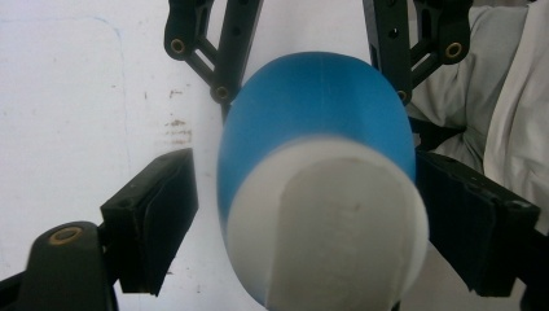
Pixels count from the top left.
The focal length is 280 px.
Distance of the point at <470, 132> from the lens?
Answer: ~0.439 m
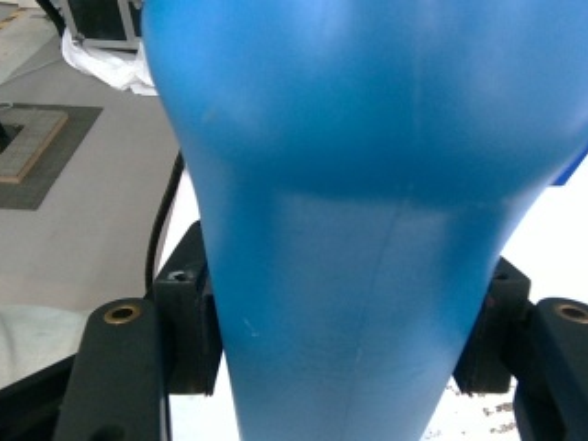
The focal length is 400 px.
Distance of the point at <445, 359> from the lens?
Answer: ~0.075 m
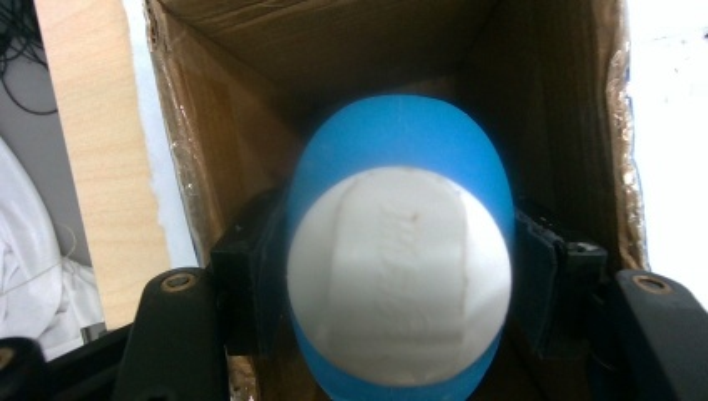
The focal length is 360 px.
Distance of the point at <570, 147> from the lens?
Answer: ~0.093 m
